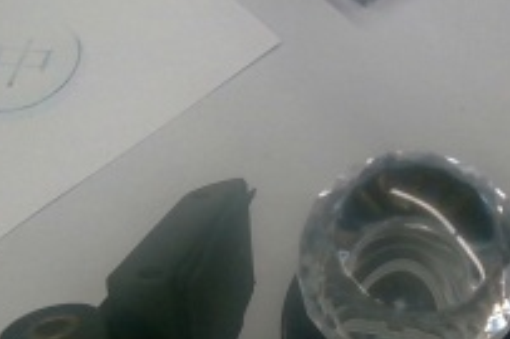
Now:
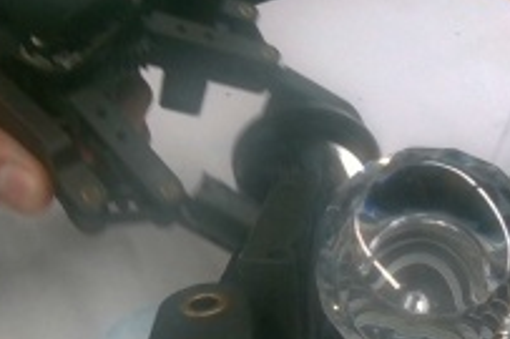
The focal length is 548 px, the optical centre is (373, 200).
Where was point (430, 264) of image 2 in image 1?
moved
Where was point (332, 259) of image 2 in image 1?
moved
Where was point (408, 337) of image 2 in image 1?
moved
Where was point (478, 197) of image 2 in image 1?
moved
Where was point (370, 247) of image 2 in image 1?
moved
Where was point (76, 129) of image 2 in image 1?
out of view
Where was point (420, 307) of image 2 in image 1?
moved
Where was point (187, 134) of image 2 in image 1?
out of view
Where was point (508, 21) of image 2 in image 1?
out of view
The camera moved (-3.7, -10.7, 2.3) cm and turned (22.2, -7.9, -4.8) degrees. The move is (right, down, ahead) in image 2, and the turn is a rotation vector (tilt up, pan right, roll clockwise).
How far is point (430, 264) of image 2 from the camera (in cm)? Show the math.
In image 1: it moved, so can't triangulate
Estimated depth ≈ 8.7 cm
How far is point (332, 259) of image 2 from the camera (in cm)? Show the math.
In image 1: it moved, so can't triangulate
Estimated depth ≈ 8.7 cm
